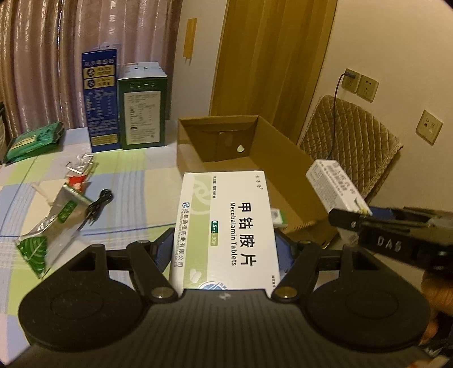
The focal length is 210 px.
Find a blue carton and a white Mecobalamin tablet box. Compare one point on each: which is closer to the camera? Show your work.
Blue carton: pixel (98, 64), depth ≈ 37.5 cm
White Mecobalamin tablet box: pixel (224, 244), depth ≈ 13.3 cm
Compare the depths: 13.3 < 37.5
Answer: white Mecobalamin tablet box
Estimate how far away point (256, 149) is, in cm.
56.3
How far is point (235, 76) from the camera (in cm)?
70.8
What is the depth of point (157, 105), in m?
0.501
